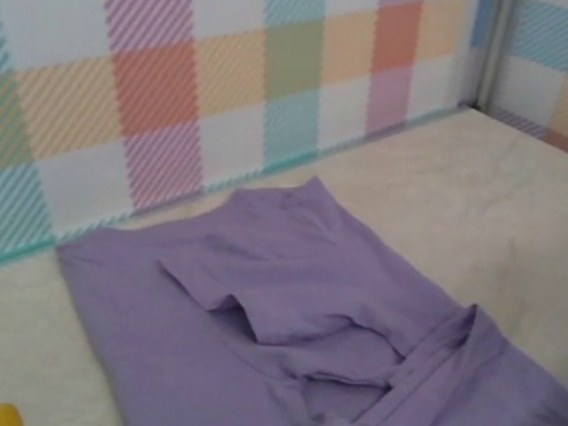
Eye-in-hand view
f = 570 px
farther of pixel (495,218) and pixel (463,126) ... pixel (463,126)
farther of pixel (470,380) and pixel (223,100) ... pixel (223,100)
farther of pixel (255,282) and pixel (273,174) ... pixel (273,174)
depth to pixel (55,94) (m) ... 0.524
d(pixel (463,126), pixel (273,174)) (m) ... 0.304
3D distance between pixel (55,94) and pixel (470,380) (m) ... 0.436
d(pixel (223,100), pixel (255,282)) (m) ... 0.224
